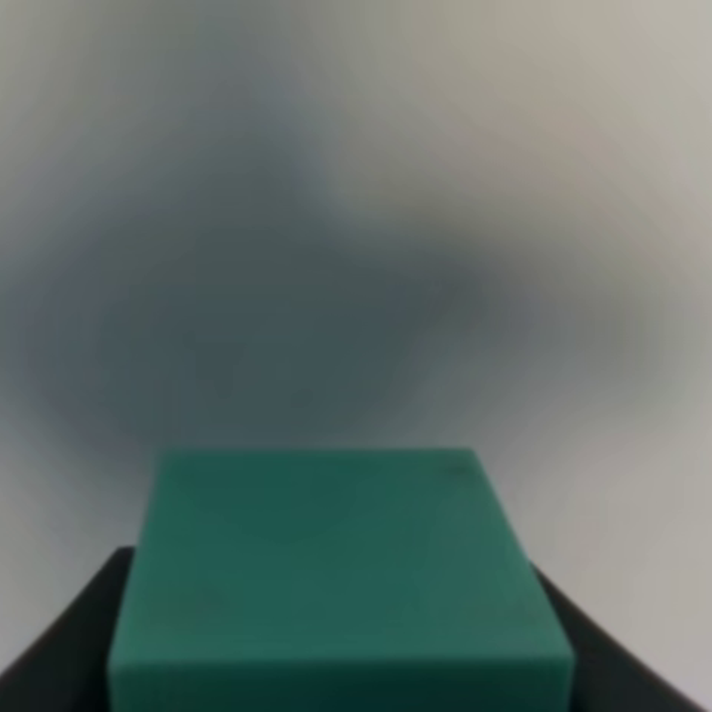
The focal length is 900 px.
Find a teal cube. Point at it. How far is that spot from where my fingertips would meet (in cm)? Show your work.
Where the fingertips would meet: at (323, 580), depth ≈ 12.4 cm
Teal cube: at (335, 570), depth ≈ 9.5 cm
Ahead = object depth - fingertip depth = 9.5 - 12.4 = -2.9 cm
Right of the fingertips ≈ 0.1 cm
Down from the fingertips ≈ -0.8 cm
Distance = sqrt(ahead^2 + right^2 + down^2) = sqrt((-2.9)^2 + 0.1^2 + (-0.8)^2) = 3.0 cm
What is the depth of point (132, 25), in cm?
12.1
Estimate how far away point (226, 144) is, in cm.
12.7
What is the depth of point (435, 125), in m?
0.13
